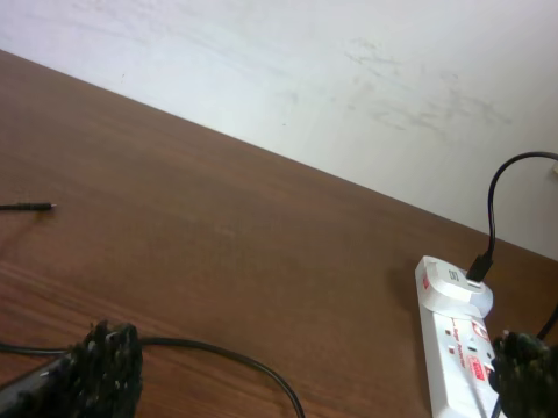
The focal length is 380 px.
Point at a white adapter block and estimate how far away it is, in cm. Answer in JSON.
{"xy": [458, 348], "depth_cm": 33.4}
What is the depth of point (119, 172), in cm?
42.9
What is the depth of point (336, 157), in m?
0.617
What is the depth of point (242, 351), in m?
0.289
